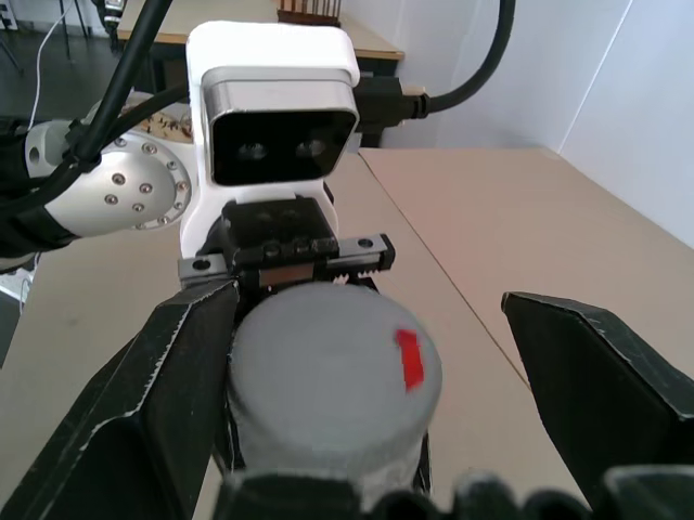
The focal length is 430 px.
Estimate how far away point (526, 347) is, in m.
0.094
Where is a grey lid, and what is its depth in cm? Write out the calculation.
Position in the image: (319, 379)
Endpoints: (232, 358), (440, 382)
Span in the image = √((440 − 232)² + (382 − 358)²) = 209 px
True span ≈ 4.5 cm
Distance from the camera = focal length × true span / span in the image = 430 × 4.5 / 209 = 9.3 cm
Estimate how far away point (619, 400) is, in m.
0.066
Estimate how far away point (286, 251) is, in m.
0.136
